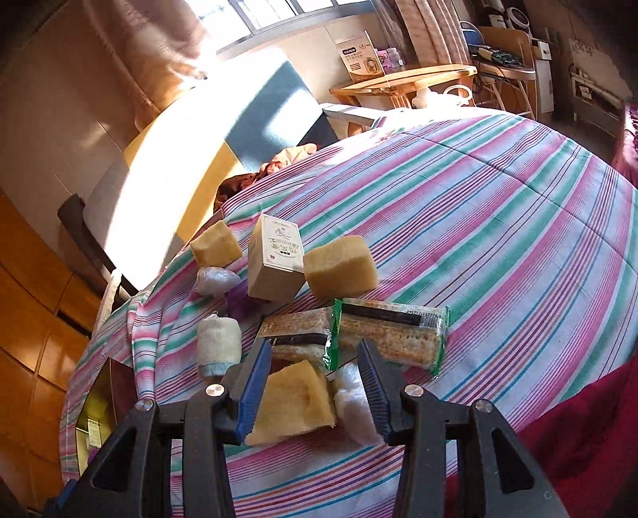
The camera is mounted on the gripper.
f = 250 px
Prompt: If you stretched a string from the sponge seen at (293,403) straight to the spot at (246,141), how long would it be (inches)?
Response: 35.1 inches.

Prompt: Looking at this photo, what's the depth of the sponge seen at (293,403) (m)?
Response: 0.165 metres.

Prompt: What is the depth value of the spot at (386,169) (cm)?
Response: 36.1 centimetres.

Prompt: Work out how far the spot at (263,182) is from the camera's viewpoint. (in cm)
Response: 45.1 centimetres.

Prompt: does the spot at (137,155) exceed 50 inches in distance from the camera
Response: No.

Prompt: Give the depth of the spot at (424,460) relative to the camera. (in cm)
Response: 4.5 centimetres.

